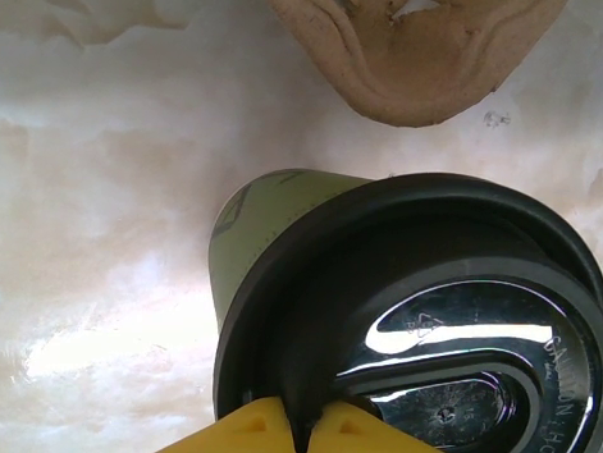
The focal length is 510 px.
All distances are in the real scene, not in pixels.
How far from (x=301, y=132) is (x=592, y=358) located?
5.21 inches

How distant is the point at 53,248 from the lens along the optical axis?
18.2 centimetres

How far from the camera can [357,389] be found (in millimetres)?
88

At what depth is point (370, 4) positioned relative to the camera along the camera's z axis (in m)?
0.192

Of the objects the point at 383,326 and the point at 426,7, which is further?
the point at 426,7

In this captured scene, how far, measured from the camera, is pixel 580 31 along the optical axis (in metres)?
0.229

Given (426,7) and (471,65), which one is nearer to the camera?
(471,65)

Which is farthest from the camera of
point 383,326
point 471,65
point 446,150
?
point 446,150

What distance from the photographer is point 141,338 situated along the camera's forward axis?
0.659 ft

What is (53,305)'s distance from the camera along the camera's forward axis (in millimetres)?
187

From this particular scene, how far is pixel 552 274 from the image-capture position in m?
0.089

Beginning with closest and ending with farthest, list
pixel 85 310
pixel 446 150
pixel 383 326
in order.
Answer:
pixel 383 326 → pixel 85 310 → pixel 446 150

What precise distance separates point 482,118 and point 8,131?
18.8cm

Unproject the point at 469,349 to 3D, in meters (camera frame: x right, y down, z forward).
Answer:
(0.032, 0.023, 0.094)

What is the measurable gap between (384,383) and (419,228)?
0.029 m

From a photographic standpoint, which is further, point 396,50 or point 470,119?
point 470,119

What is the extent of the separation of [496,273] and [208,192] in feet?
0.428

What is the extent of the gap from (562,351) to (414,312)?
0.035 metres

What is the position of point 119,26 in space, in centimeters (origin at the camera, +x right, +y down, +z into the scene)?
(-6.1, -6.8, 17.1)

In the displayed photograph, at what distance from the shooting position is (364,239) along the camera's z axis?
0.093 m

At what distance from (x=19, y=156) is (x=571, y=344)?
0.568 feet

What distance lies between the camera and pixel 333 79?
15.5cm

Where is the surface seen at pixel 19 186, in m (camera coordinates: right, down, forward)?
(-0.098, -0.014, 0.173)
